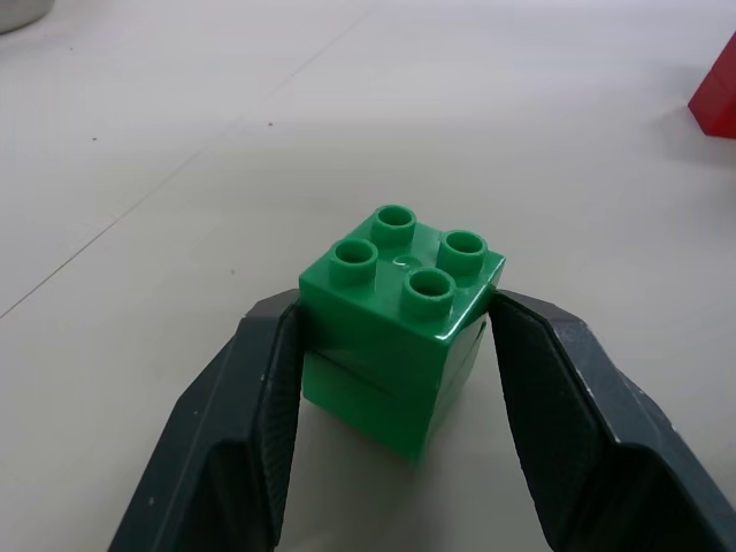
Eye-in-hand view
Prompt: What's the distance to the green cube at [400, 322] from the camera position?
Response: 3.2 in

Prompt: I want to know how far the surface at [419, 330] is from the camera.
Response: 3.1 in

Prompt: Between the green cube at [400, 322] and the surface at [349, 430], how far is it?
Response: 1.4 in

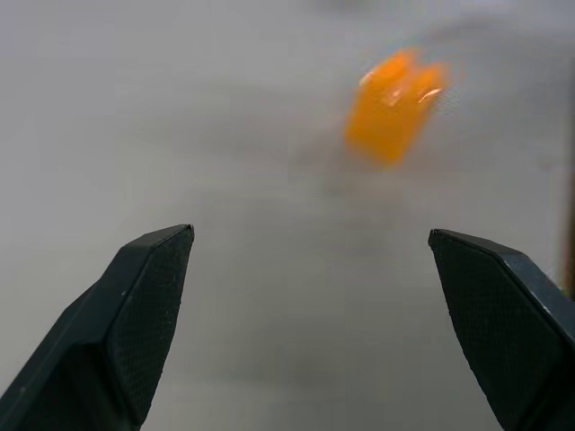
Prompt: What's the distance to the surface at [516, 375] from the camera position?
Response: 2.5 in

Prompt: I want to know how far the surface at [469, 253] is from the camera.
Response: 3.1 in

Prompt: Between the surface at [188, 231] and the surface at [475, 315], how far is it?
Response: 2.9 in

